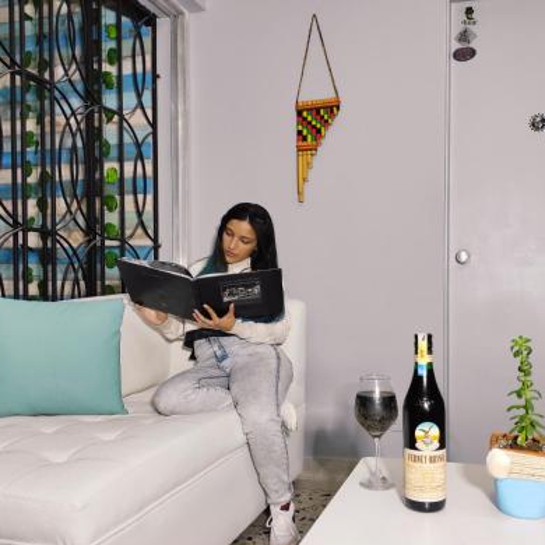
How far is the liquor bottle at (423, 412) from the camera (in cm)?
130.9
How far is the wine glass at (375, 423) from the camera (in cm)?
146.6
